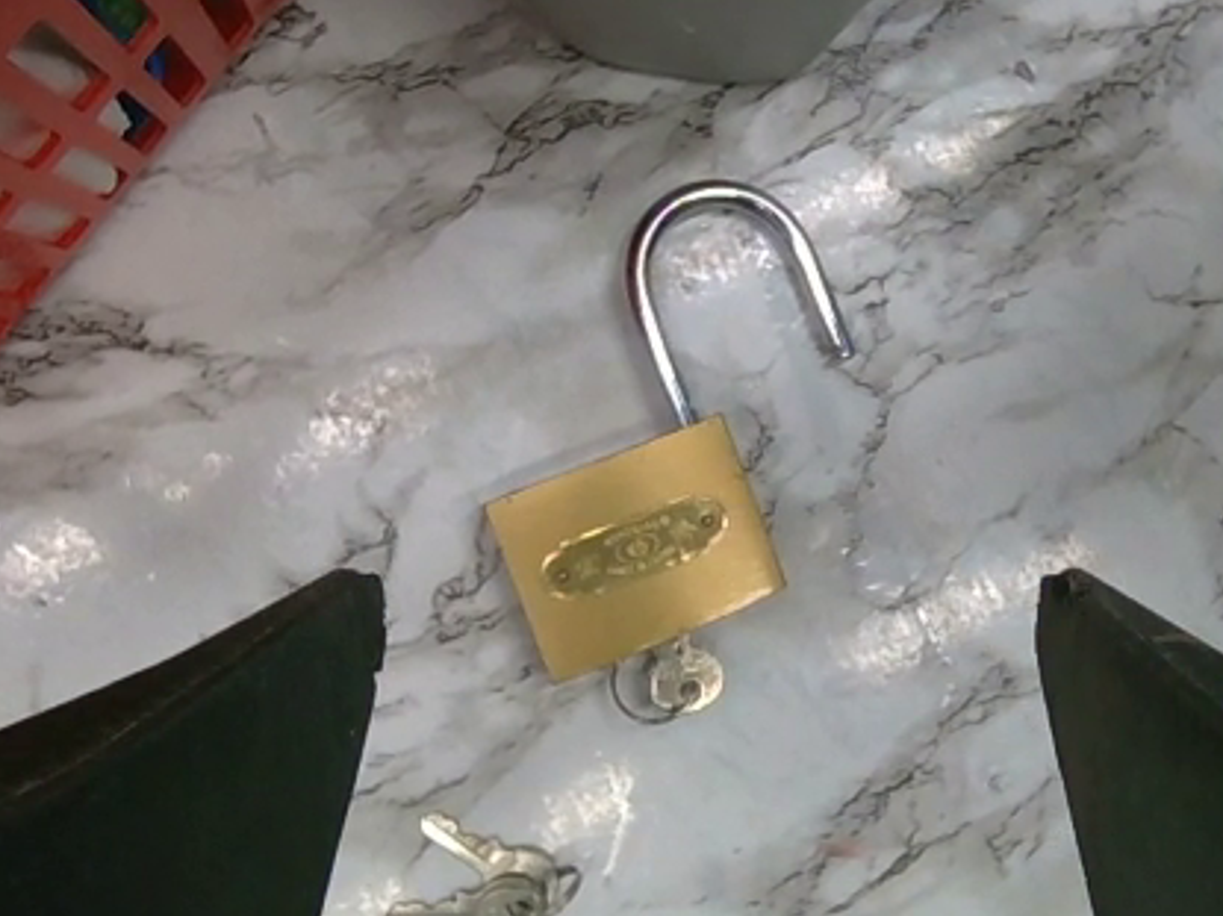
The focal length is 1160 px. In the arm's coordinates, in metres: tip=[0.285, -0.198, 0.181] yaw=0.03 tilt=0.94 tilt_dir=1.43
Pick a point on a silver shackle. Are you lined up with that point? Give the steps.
Silver shackle: pixel (744, 198)
Where the gripper would land if it went straight down: (599, 549)
Error right in the picture ≈ 0.041 m
Error up in the picture ≈ 0.094 m
Picture right, in the arm's axes = (cos(yaw), sin(yaw)) = (cos(0.03), sin(0.03)) = (1.000, 0.030)
Picture up, in the arm's axes = (-sin(yaw), cos(yaw)) = (-0.030, 1.000)
Move = error right × picture right + error up × picture up = 0.041 × (1.000, 0.030) + 0.094 × (-0.030, 1.000) = (0.038, 0.095) m
Target = tip + move = (0.285, -0.198) + (0.038, 0.095) = (0.323, -0.103) m
Distance to move = √(0.038² + 0.095²) = 0.102 m
Lined up (within 0.02 m)? 0.102 ≥ 0.02, so no
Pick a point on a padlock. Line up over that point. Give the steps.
Padlock: pixel (635, 549)
Where the gripper would land if it went straight down: (599, 549)
Error right in the picture ≈ 0.010 m
Error up in the picture ≈ 0.000 m
Picture right, in the arm's axes = (cos(yaw), sin(yaw)) = (cos(0.03), sin(0.03)) = (1.000, 0.030)
Picture up, in the arm's axes = (-sin(yaw), cos(yaw)) = (-0.030, 1.000)
Move = error right × picture right + error up × picture up = 0.010 × (1.000, 0.030) + 0.000 × (-0.030, 1.000) = (0.010, 0.000) m
Target = tip + move = (0.285, -0.198) + (0.010, 0.000) = (0.295, -0.198) m
Distance to move = √(0.010² + 0.000²) = 0.010 m
Lined up before moving (within 0.02 m)? 0.010 < 0.02, so yes
